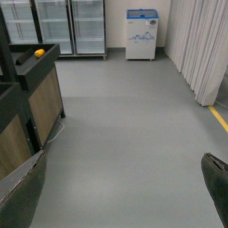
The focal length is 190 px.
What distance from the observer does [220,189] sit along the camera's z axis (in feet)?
0.28

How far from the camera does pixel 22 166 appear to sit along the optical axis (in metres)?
0.08

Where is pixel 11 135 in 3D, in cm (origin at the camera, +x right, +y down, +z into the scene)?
(-49.7, 10.5, 89.9)

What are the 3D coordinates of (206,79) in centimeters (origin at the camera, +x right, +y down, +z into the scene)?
(92.4, -34.5, 191.4)

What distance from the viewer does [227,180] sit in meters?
0.08

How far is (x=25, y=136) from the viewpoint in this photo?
1.03 metres

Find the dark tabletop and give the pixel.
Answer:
(35, 71)

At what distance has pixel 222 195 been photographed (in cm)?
8.5

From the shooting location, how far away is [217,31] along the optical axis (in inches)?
67.93

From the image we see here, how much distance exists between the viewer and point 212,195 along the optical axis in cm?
9.2

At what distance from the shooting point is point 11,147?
35.43 inches
